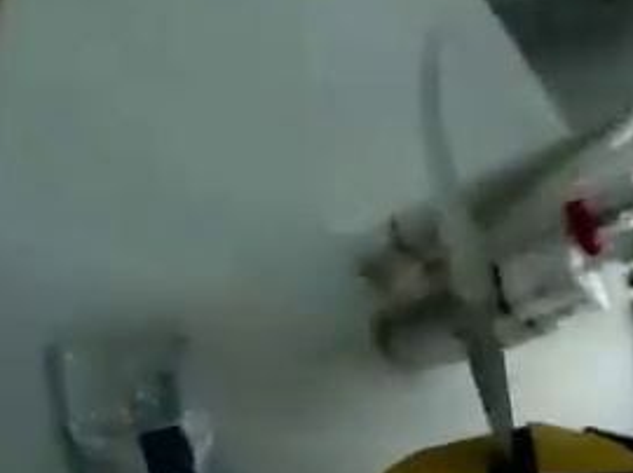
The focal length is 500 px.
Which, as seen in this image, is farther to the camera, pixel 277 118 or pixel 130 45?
pixel 277 118

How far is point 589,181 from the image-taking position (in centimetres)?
23.3

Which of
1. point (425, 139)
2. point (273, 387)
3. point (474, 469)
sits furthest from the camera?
point (425, 139)

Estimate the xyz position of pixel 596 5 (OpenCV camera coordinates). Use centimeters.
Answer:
(184.9, -163.3, 278.1)

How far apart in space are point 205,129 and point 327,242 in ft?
0.313

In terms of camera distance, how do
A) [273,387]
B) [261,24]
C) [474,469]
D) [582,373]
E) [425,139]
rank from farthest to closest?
[582,373] → [425,139] → [261,24] → [273,387] → [474,469]

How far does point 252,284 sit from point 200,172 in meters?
0.057

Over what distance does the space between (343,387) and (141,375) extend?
0.375 ft

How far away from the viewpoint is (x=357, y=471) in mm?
231

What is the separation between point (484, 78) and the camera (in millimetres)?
747

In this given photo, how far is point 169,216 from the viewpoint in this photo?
0.687ft

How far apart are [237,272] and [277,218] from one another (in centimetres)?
4.6

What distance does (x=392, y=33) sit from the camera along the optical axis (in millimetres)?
492

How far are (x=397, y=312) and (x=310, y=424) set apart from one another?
0.090 meters

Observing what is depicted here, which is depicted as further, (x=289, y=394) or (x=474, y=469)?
(x=289, y=394)

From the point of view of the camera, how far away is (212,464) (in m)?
0.177

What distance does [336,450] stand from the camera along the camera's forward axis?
22.8cm

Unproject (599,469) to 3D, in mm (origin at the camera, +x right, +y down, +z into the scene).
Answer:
(45, 43, 70)

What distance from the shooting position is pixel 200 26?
264mm

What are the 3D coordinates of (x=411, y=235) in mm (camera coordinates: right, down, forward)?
(53, -1, 275)

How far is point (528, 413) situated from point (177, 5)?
1.381 ft

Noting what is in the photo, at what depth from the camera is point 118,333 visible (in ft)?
0.561

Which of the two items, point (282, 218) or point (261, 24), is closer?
point (282, 218)
